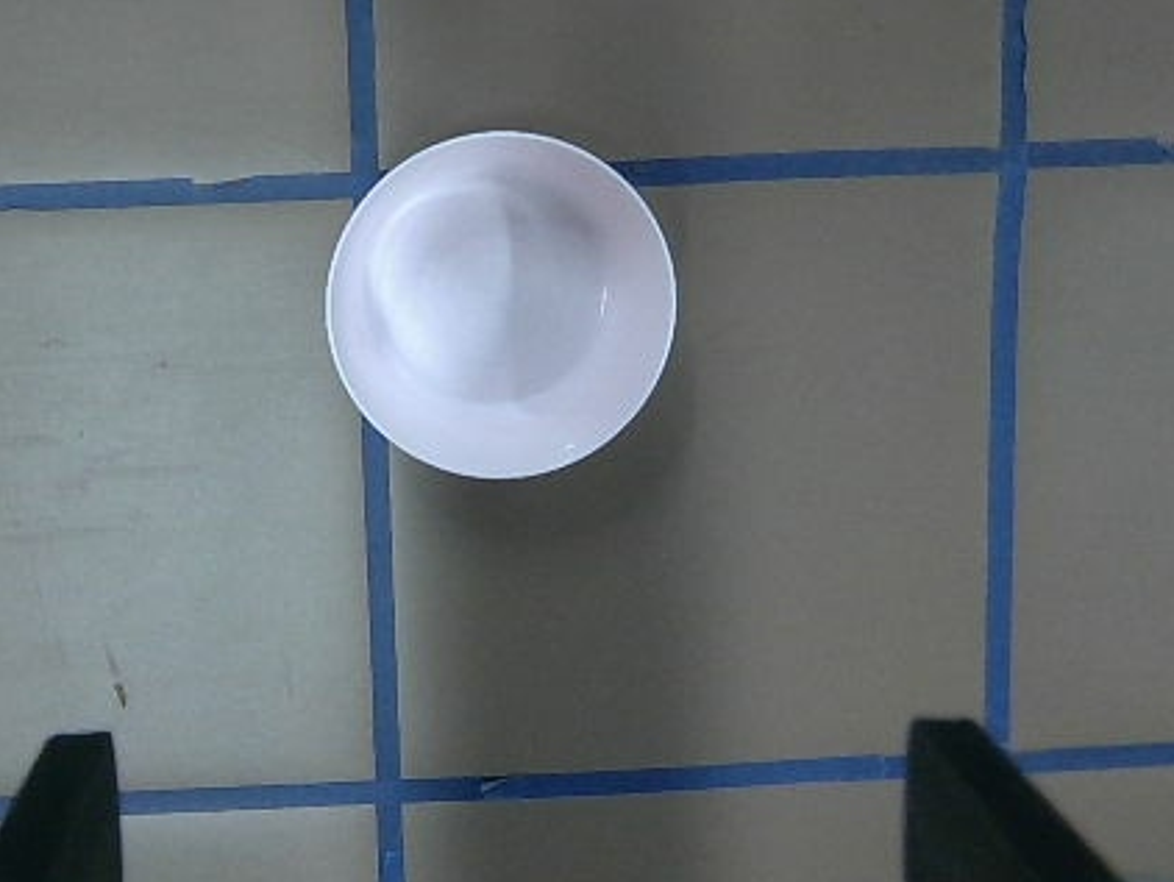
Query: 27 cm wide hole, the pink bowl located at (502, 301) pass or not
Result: yes
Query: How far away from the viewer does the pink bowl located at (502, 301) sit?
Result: about 0.476 m
